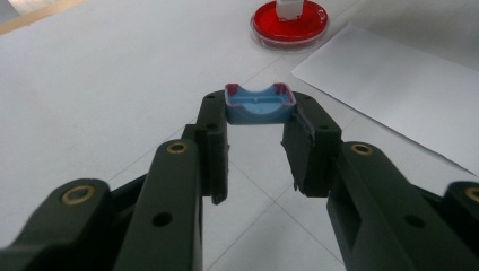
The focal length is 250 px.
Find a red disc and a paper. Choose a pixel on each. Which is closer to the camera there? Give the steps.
Red disc: pixel (296, 31), depth ≈ 23.5 cm
Paper: pixel (415, 90), depth ≈ 19.3 cm
Compare the depths: 19.3 < 23.5
Closer: paper
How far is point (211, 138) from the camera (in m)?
0.082
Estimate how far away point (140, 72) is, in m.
0.235
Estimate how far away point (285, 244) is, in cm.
13.4
